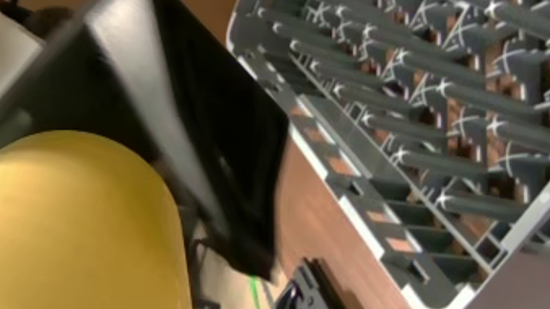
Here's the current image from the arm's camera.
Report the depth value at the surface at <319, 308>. Roughly 0.537 m from the viewpoint.
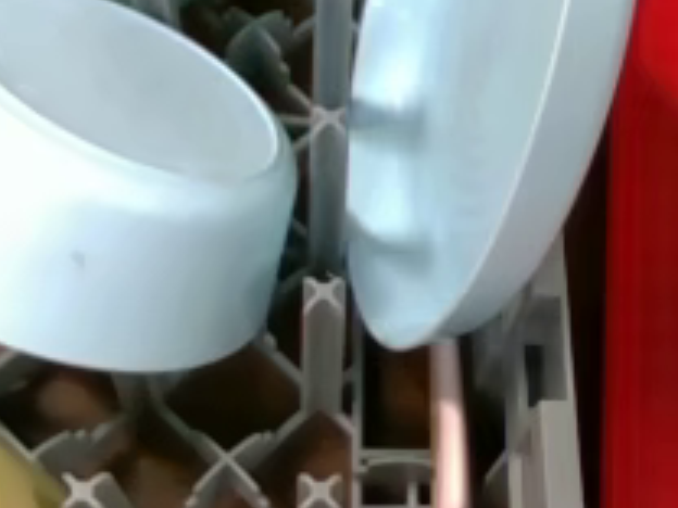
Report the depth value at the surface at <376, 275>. Roughly 0.349 m from the viewpoint.
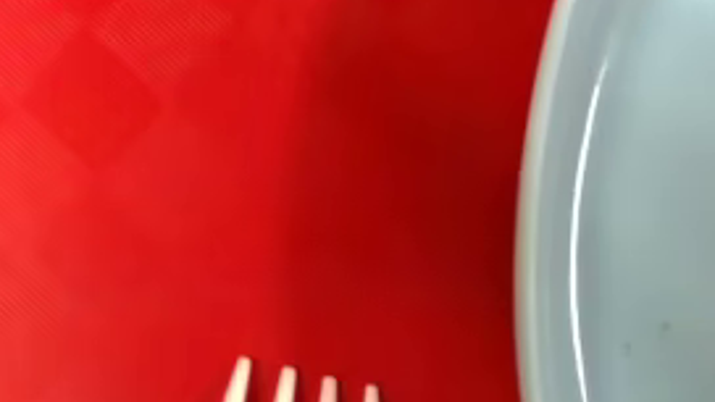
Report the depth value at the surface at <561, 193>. Roughly 0.103 m from the viewpoint.
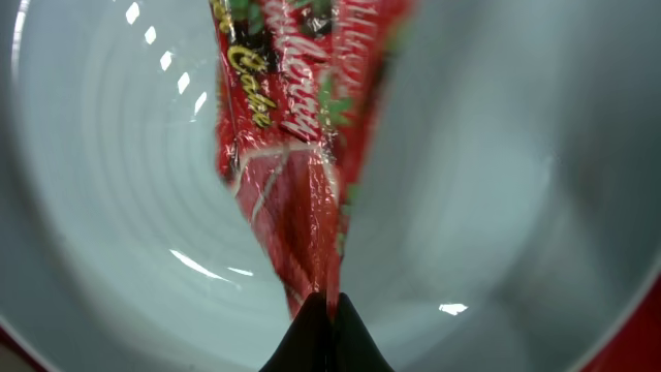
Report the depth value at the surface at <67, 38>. Roughly 0.087 m from the viewpoint.
